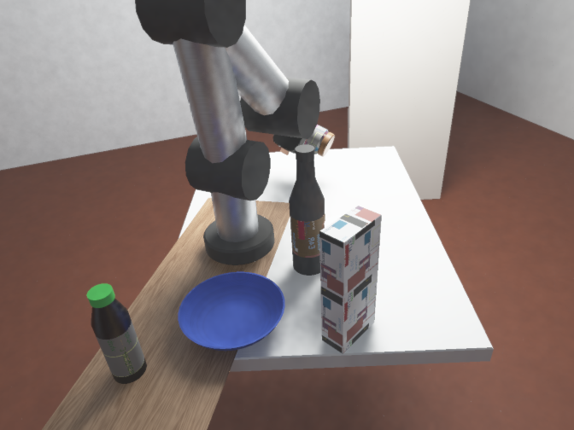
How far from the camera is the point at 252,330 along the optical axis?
67.4cm

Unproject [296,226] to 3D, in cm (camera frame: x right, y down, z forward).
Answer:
(1.6, 1.9, 73.0)

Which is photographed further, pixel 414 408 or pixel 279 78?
pixel 414 408

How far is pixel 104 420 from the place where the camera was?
1.861 feet

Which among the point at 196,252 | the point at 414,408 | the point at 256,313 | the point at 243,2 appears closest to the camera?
the point at 243,2

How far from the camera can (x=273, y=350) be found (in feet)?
2.116

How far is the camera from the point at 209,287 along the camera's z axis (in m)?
0.728

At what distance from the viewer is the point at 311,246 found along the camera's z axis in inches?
29.31

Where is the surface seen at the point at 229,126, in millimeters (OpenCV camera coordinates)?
(-90, -138, 692)

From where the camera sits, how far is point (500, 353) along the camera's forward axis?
1382mm

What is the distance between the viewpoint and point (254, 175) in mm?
751

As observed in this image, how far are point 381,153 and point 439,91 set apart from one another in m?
0.886

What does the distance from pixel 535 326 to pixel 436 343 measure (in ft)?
3.446

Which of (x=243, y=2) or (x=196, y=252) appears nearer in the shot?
(x=243, y=2)

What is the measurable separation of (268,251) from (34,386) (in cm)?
104.7

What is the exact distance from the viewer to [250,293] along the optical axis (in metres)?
0.731

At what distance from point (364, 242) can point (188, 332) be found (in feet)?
0.958
